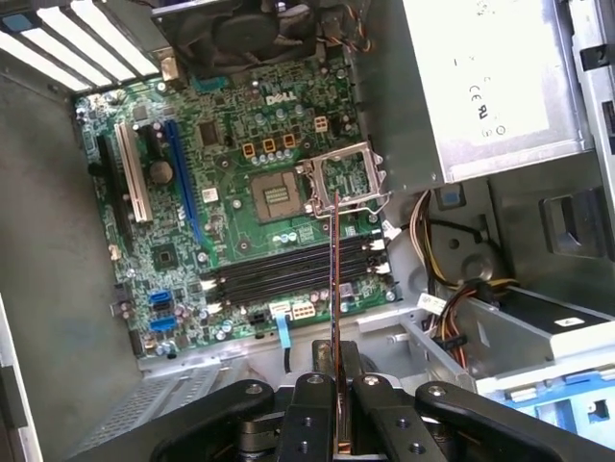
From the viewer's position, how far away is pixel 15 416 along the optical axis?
19.1 cm

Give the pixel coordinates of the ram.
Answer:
[335, 279]

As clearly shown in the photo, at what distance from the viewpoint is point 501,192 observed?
336 millimetres

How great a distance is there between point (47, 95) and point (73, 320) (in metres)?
0.18

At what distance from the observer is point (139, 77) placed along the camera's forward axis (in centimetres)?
33.5

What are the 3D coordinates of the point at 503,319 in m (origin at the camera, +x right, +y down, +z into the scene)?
(0.130, 0.056, 0.252)

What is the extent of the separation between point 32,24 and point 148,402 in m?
0.26

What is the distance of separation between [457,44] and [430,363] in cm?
21.8

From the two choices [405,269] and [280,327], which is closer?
[280,327]

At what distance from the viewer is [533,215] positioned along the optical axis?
0.29m

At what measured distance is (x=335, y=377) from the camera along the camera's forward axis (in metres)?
0.13

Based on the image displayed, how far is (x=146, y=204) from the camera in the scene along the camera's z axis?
0.33 metres

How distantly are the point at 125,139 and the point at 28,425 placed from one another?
8.83 inches

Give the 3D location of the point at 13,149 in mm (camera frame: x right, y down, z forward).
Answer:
(-202, -59, 257)

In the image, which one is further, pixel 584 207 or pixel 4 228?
pixel 4 228

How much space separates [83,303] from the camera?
29.3 centimetres

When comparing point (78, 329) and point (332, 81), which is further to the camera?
point (332, 81)

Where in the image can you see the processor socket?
(280, 197)

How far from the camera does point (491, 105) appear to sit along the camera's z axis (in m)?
0.20
